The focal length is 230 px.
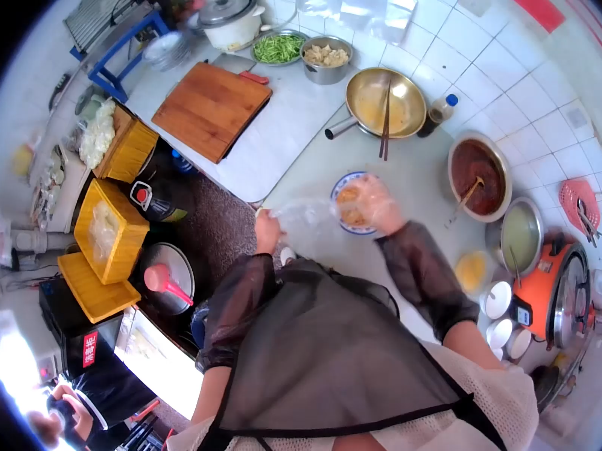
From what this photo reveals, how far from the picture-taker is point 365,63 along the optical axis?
59.8 cm

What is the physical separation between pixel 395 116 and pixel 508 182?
1.368ft

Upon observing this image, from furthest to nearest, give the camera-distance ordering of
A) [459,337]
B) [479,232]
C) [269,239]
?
[479,232] > [269,239] > [459,337]

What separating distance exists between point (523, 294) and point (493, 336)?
19.1 cm

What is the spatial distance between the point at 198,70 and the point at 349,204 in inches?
28.65

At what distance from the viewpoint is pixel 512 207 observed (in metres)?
0.50

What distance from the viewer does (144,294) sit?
1.15m

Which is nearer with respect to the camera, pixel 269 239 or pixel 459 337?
pixel 459 337

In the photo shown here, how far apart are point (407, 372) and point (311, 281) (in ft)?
0.90

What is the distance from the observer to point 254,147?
65.7 cm

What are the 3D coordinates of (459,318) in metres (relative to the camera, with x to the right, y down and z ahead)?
(0.271, 0.162, 0.307)

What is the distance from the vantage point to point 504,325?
0.53 meters

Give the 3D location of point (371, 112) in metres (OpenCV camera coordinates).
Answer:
(0.203, -0.342, 0.614)

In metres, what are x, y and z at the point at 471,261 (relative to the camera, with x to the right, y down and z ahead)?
(0.555, 0.117, 0.598)

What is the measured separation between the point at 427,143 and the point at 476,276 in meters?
0.48

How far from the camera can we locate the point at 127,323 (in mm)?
877

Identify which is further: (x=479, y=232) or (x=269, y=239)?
(x=479, y=232)

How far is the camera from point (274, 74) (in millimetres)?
657

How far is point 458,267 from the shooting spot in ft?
1.99

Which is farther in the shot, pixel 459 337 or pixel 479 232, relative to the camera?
pixel 479 232

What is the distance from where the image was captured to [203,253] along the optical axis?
142.8 centimetres

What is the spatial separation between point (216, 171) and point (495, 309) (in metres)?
1.03

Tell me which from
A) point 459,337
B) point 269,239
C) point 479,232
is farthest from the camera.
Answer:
point 479,232
